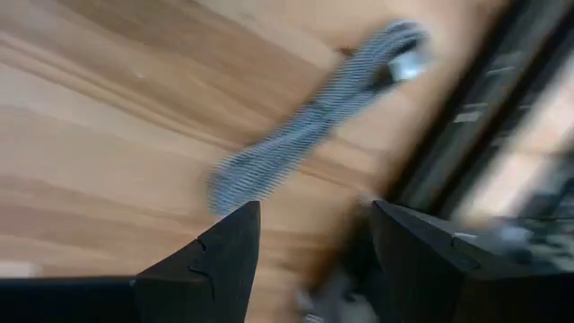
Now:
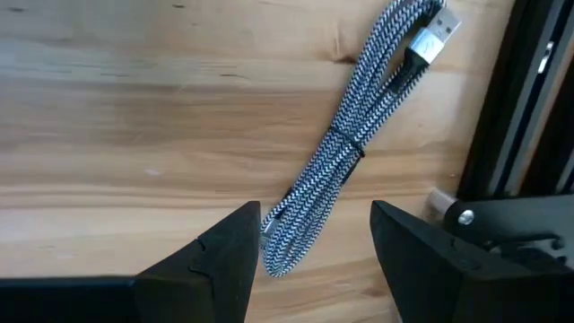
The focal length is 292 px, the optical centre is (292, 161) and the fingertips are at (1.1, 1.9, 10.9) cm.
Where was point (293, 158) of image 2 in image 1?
[267, 114]
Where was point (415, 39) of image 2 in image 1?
[397, 59]
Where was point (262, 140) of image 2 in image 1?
[250, 87]
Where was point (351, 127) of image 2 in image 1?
[329, 107]
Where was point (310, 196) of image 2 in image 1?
[274, 156]
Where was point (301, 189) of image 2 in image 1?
[269, 146]
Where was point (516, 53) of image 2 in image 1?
[455, 100]
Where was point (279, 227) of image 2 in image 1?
[236, 175]
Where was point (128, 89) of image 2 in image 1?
out of view
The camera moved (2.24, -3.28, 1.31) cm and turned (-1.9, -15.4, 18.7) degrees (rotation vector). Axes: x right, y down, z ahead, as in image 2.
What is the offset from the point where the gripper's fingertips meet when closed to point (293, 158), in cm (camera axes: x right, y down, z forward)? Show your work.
Match in image 1: (267, 114)
Lens distortion: small
Corrected for the turn = (267, 114) rotated by (1.9, 15.4, -18.7) degrees = (329, 102)
Parallax in y = 102 - 158 = -56 px
Pixels from centre = 102 - 161 = -59 px
Depth = (focal length * move down - pixels from centre * move ahead) / parallax = (292 * (-3.28) - (-59) * 1.31) / (-56) = (-957.76 - (-77.29)) / (-56) = -880.47 / (-56) = 15.7 cm
Right of the camera = (x - centre x) * depth / focal length = (293 - 292) * 15.7 / 292 = 0.1 cm
Down from the camera = (y - centre y) * depth / focal length = (158 - 161) * 15.7 / 292 = -0.2 cm
Offset = (right, down, depth) - fingertips = (0.1, -0.2, 15.7) - (1.1, 1.9, 10.9) = (-1.0, -2.1, 4.8) cm
Between the fingers? no
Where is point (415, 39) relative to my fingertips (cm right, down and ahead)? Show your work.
Match in image 1: (397, 59)
Lens distortion: small
Corrected for the turn = (397, 59) rotated by (1.9, 15.4, -18.7) degrees = (450, -13)
Parallax in y = -13 - 39 = -52 px
Pixels from centre = -13 - 161 = -174 px
Depth = (focal length * move down - pixels from centre * move ahead) / parallax = (292 * (-3.28) - (-174) * 1.31) / (-52) = (-957.76 - (-227.94)) / (-52) = -729.82 / (-52) = 14.0 cm
Right of the camera = (x - centre x) * depth / focal length = (415 - 292) * 14.0 / 292 = 5.9 cm
Down from the camera = (y - centre y) * depth / focal length = (39 - 161) * 14.0 / 292 = -5.8 cm
Offset = (right, down, depth) - fingertips = (5.9, -5.8, 14.0) - (1.1, 1.9, 10.9) = (4.8, -7.7, 3.1) cm
Between the fingers? no
